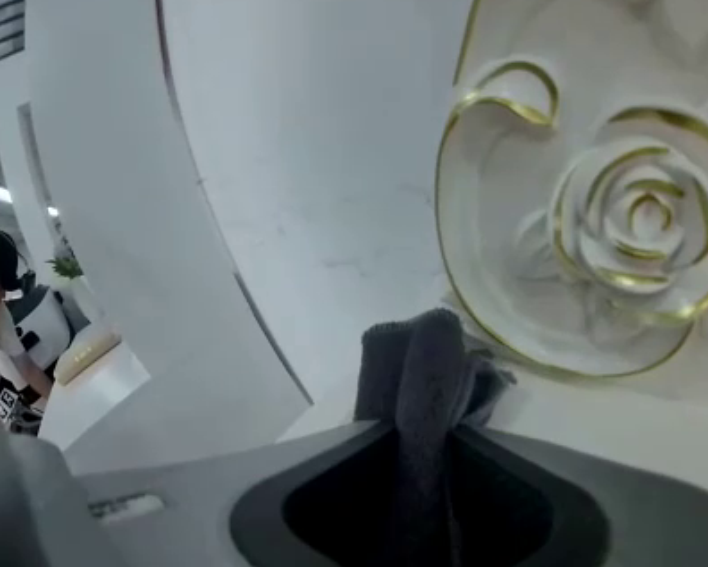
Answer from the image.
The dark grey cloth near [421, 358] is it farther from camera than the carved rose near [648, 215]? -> yes
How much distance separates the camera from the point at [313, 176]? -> 0.240 m
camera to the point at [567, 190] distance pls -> 0.067 m
